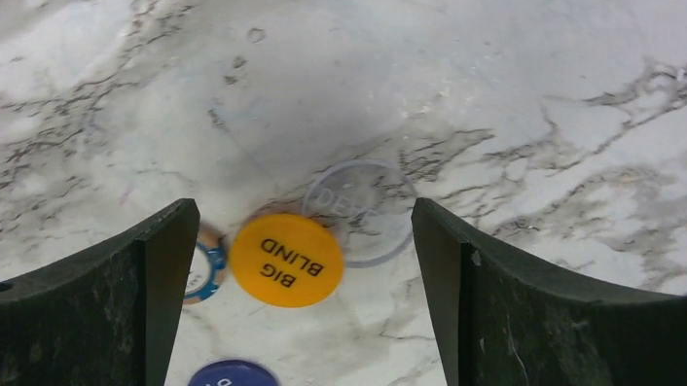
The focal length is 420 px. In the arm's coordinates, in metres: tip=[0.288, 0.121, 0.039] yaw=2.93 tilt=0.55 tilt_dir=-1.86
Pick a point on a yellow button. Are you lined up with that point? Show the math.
Yellow button: at (286, 260)
Spot straight below the gripper: (306, 180)
Offset right in the picture ≈ -0.009 m
Offset up in the picture ≈ -0.034 m
Picture right, in the arm's axes = (cos(yaw), sin(yaw)) = (cos(2.93), sin(2.93)) = (-0.978, 0.210)
Picture up, in the arm's axes = (-sin(yaw), cos(yaw)) = (-0.210, -0.978)
Move = offset right · picture right + offset up · picture up = -0.009 · (-0.978, 0.210) + (-0.034) · (-0.210, -0.978) = (0.016, 0.031) m
New position = tip + move = (0.288, 0.121) + (0.016, 0.031) = (0.304, 0.152) m
Distance to move = √(0.016² + 0.031²) = 0.035 m
Lined up (within 0.02 m)? 0.035 ≥ 0.02, so no
